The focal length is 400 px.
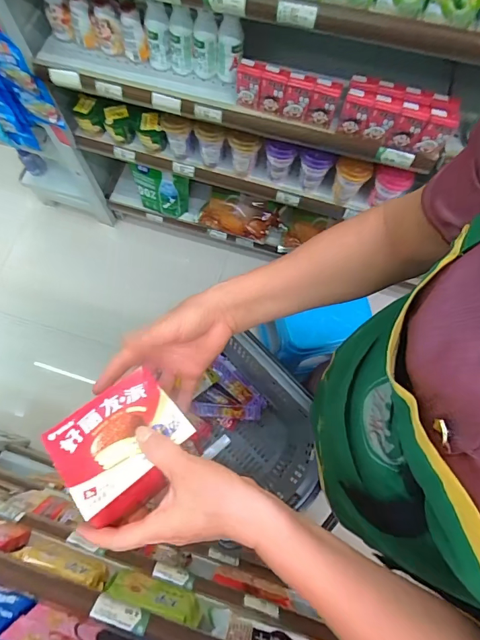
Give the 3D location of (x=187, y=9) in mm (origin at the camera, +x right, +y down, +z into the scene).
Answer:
(-97, -565, 697)

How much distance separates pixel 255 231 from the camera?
4.318 feet

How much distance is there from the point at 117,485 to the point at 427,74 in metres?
0.920

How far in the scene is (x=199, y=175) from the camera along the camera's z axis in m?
1.082

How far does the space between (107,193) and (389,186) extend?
0.987 m

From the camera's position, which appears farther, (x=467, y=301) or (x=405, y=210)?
(x=405, y=210)

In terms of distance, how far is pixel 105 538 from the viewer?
0.320m

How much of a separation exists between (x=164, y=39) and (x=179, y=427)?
0.783 metres

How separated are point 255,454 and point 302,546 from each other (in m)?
1.020

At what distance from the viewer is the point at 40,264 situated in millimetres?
1526

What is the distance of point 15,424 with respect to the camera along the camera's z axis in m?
1.330

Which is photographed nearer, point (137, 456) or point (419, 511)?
point (137, 456)

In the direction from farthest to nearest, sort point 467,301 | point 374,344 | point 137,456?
1. point 374,344
2. point 137,456
3. point 467,301

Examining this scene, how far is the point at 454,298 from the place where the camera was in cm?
23.9

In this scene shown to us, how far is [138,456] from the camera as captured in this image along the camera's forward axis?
332 mm

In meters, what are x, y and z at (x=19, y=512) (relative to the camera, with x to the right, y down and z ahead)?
(-0.400, 0.347, 0.727)

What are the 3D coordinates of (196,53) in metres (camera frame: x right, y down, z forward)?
(-0.090, -0.546, 0.789)

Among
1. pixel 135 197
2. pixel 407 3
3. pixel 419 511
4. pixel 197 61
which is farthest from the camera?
pixel 135 197

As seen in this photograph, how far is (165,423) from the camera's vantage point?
0.349m

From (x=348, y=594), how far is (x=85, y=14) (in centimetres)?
101.6

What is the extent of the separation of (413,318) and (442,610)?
222 mm

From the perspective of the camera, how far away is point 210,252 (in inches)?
65.00

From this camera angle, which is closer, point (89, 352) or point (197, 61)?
point (197, 61)
